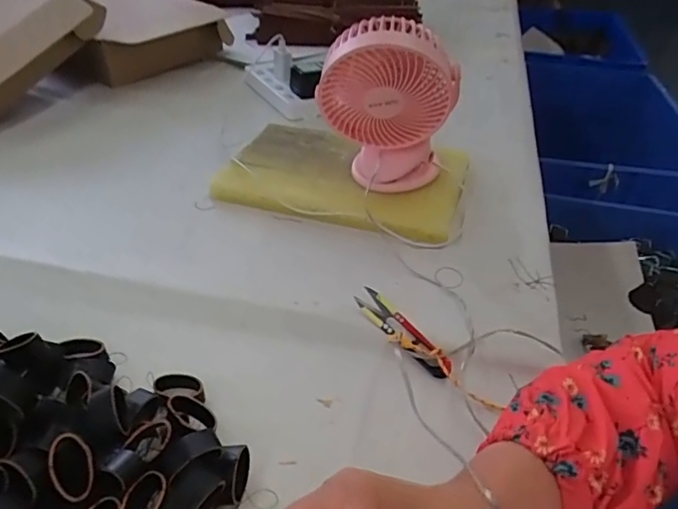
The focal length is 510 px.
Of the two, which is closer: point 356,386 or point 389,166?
point 356,386

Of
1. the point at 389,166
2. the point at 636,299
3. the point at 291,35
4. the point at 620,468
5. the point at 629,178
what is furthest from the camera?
the point at 629,178

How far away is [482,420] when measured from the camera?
394 millimetres

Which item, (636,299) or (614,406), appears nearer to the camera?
(614,406)

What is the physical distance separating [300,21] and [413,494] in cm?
95.8

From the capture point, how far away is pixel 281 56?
80.8cm

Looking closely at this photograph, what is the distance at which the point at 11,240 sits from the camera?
2.143 feet

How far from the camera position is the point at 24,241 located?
655mm

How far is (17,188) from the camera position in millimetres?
692

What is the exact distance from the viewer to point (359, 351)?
44.1 centimetres

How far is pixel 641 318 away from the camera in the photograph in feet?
3.793

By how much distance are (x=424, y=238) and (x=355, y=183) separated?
11.1 centimetres

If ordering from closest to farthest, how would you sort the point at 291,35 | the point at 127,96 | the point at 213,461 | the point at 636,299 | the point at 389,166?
the point at 213,461 < the point at 389,166 < the point at 127,96 < the point at 291,35 < the point at 636,299

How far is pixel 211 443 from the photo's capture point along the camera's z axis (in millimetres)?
334

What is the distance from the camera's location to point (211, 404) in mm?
400

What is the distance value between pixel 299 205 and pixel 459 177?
0.213m

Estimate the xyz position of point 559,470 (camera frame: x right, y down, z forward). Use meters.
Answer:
(0.122, 0.119, 0.281)

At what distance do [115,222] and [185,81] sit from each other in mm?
302

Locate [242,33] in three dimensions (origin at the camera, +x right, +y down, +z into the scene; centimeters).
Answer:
(-18.8, -43.0, 99.4)

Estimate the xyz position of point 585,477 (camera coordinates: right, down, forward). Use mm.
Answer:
(138, 125, 286)

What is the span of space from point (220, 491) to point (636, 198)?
1.333 metres

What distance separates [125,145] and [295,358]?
51.8cm

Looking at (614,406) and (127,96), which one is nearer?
(614,406)
